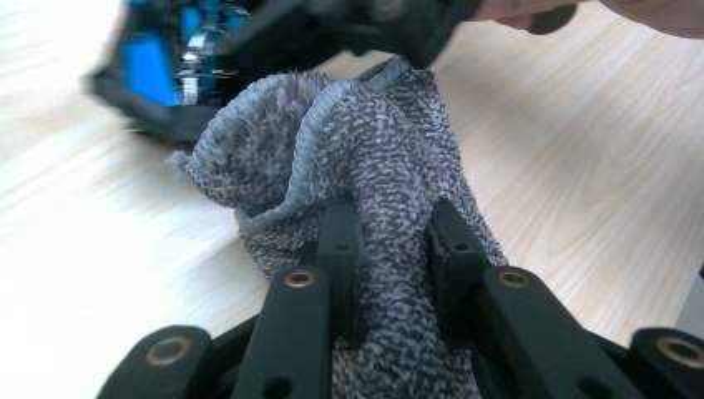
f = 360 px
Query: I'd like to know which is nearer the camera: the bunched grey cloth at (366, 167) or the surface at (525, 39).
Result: The closer one is the bunched grey cloth at (366, 167).
